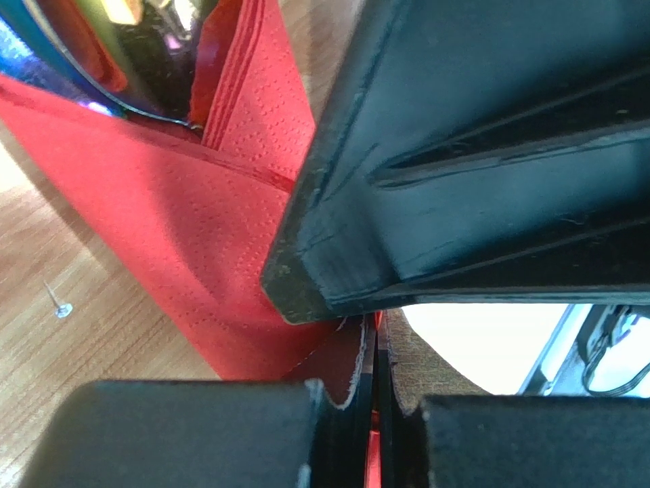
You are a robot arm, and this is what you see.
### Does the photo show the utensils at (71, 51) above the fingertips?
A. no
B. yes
B

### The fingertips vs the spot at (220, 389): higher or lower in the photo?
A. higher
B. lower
A

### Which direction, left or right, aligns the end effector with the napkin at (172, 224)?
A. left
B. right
A

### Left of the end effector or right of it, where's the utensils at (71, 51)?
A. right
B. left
B

